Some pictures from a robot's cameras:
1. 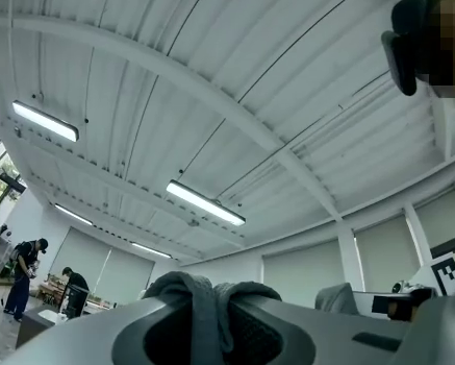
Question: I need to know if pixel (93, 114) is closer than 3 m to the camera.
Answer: Yes.

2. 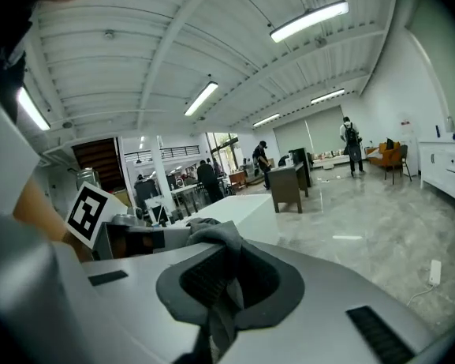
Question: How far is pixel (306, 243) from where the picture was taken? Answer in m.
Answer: 1.0

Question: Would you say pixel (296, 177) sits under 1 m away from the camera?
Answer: No.

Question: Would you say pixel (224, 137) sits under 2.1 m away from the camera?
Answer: No.

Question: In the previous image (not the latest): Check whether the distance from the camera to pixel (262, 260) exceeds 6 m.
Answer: No.

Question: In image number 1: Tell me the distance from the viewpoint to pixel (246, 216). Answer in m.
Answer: 2.7

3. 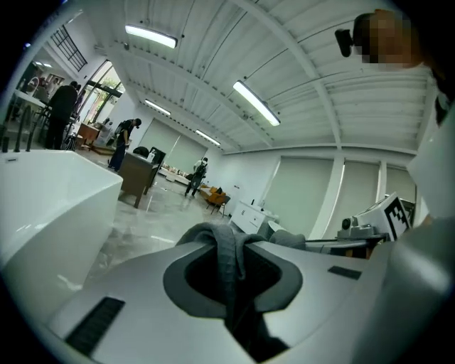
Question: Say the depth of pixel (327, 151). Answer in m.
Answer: 2.0

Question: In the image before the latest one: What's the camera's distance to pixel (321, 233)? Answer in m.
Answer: 1.1

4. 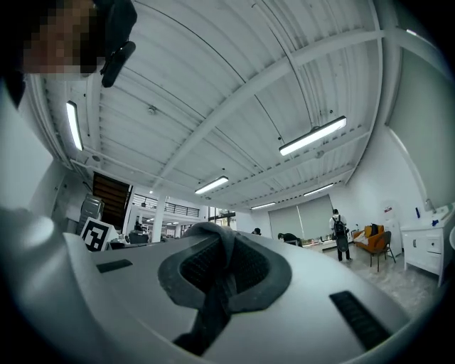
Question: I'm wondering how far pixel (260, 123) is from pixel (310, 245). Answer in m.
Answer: 5.5

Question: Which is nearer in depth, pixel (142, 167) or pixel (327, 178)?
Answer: pixel (142, 167)

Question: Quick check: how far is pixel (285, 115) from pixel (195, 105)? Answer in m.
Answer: 1.3

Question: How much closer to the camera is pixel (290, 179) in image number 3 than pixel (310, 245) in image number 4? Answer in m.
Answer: 1.0

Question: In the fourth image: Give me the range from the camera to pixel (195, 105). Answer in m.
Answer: 1.3

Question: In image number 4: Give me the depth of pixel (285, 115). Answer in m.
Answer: 1.4

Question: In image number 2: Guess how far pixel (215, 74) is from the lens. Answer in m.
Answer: 1.9

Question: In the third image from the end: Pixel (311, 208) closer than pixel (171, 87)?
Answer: Yes.

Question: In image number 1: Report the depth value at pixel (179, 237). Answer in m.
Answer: 3.7

